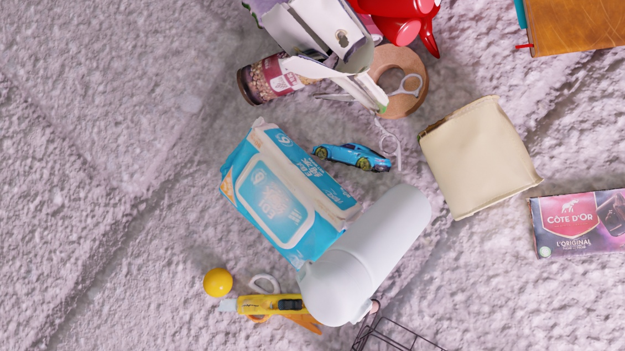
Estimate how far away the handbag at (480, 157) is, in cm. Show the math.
Edges: (455, 110), (498, 202)
Physical size across the view ~ 11.9 cm
Apparent size = sqrt((498 - 455)**2 + (202 - 110)**2) = 102 px
Focal length ~ 510 px
Distance from the camera = focal length * physical size / apparent size = 510 * 11.9 / 102 = 59.5 cm
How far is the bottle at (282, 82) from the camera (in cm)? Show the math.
Edges: (252, 106), (318, 80)
Physical size across the view ~ 9.5 cm
Apparent size = sqrt((318 - 252)**2 + (106 - 80)**2) = 71 px
Distance from the camera = focal length * physical size / apparent size = 510 * 9.5 / 71 = 68.2 cm
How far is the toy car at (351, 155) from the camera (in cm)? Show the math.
Edges: (314, 146), (391, 166)
Physical size across the view ~ 10.3 cm
Apparent size = sqrt((391 - 314)**2 + (166 - 146)**2) = 80 px
Distance from the camera = focal length * physical size / apparent size = 510 * 10.3 / 80 = 65.7 cm
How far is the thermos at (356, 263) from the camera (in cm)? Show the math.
Edges: (307, 310), (430, 203)
Physical size across the view ~ 17.8 cm
Apparent size = sqrt((430 - 307)**2 + (310 - 203)**2) = 163 px
Distance from the camera = focal length * physical size / apparent size = 510 * 17.8 / 163 = 55.7 cm
